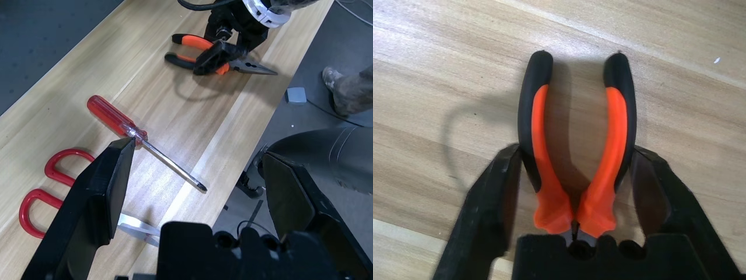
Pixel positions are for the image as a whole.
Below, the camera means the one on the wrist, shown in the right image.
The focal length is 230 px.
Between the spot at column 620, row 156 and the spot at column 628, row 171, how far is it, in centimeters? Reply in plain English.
The direct distance between the spot at column 628, row 171 and the spot at column 620, row 156 works out to 2.2cm.
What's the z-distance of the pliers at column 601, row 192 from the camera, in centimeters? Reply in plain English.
Measured from the camera, the pliers at column 601, row 192 is 10.9cm away.
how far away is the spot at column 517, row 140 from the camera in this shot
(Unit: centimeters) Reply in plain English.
Measured from the camera, the spot at column 517, row 140 is 12.7cm away.
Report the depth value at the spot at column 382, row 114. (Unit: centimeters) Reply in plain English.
From where the picture was taken, the spot at column 382, row 114 is about 12.9cm away.
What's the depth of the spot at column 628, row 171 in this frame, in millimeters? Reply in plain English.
In this image, the depth of the spot at column 628, row 171 is roughly 126mm.
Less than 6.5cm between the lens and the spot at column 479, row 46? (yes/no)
No
